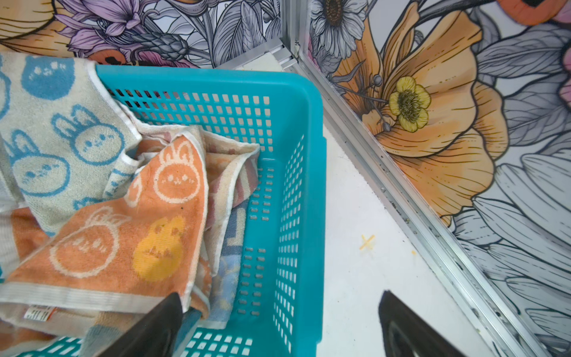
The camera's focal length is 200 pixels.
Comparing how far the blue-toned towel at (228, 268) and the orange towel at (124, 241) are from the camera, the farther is the blue-toned towel.
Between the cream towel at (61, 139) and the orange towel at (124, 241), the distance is thirteen centimetres.
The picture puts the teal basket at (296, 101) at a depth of nineteen centimetres.
